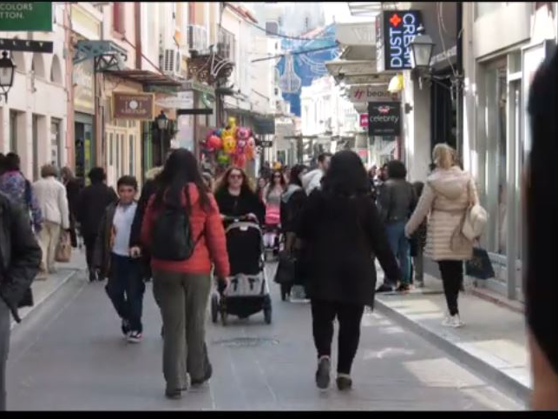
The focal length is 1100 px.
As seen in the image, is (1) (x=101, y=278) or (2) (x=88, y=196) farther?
(2) (x=88, y=196)

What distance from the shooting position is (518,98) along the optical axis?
1315cm

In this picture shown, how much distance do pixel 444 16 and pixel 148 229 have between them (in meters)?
9.62

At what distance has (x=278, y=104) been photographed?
2963 inches

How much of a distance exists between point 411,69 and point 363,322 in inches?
279

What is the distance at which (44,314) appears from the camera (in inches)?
524

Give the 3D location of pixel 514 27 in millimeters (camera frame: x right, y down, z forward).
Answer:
(2734, -2114, 12799)

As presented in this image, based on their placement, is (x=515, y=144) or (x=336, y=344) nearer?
(x=336, y=344)

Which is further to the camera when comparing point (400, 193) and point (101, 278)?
point (400, 193)

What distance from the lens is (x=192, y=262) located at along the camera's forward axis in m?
7.98

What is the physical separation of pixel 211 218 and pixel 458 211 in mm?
3744

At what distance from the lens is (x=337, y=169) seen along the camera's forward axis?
27.0 feet

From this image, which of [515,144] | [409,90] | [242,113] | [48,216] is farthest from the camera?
[242,113]

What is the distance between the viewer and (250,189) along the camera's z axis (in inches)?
471

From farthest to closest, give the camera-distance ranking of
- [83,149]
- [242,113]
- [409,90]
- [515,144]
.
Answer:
[242,113] > [83,149] > [409,90] > [515,144]

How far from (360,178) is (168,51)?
1142 inches

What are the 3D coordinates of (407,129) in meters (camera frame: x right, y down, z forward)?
(2.34, -1.47, 20.05)

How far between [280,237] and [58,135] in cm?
1000

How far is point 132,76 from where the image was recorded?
3205cm

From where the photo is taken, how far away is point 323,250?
820 cm

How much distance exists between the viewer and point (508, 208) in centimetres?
1344

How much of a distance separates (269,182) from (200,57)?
20.3m

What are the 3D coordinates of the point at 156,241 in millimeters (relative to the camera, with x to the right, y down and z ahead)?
(-890, 230, 7957)
